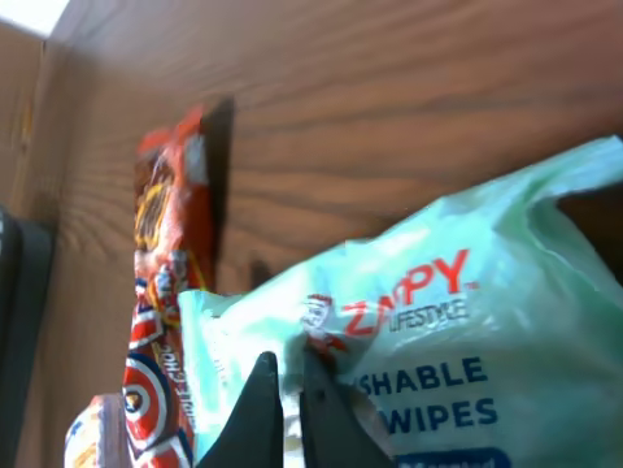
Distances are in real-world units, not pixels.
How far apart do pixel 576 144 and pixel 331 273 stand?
0.053 meters

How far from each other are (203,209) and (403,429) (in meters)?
0.111

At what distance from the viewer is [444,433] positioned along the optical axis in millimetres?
75

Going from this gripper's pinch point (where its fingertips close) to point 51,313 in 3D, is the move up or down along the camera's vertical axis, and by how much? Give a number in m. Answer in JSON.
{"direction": "down", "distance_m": 0.038}

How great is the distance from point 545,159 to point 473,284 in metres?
0.028

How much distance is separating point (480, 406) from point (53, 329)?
37.6 centimetres

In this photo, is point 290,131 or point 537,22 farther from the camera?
point 290,131

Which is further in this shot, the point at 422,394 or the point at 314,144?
the point at 314,144

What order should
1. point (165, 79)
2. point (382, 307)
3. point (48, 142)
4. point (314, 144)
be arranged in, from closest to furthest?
1. point (382, 307)
2. point (314, 144)
3. point (165, 79)
4. point (48, 142)

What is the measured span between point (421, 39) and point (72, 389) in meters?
0.307

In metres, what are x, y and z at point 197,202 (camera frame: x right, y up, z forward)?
(-0.044, 0.012, 0.159)

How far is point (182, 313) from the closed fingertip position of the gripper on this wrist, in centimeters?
5.5

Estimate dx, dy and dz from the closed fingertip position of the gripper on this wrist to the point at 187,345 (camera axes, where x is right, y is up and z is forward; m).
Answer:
(-0.031, 0.000, 0.035)

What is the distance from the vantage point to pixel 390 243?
0.293 feet

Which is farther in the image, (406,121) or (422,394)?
(406,121)

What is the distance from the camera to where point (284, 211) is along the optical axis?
0.454 ft

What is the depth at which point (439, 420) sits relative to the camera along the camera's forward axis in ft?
0.249

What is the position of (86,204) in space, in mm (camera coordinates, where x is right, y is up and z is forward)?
(-185, 24, 332)

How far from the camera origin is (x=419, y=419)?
0.255 feet

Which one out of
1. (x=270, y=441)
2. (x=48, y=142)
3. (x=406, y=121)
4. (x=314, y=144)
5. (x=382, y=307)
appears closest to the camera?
(x=270, y=441)

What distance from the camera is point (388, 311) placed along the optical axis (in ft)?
0.277

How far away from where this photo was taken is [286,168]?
0.465ft

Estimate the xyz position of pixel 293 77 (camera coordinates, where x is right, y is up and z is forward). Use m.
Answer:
(-0.006, 0.055, 0.147)

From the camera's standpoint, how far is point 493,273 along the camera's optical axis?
0.074m

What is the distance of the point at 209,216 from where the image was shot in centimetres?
16.6

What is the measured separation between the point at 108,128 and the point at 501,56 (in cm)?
30.5

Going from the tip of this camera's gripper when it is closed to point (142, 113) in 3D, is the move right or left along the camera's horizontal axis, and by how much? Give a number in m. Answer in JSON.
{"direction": "left", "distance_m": 0.102}
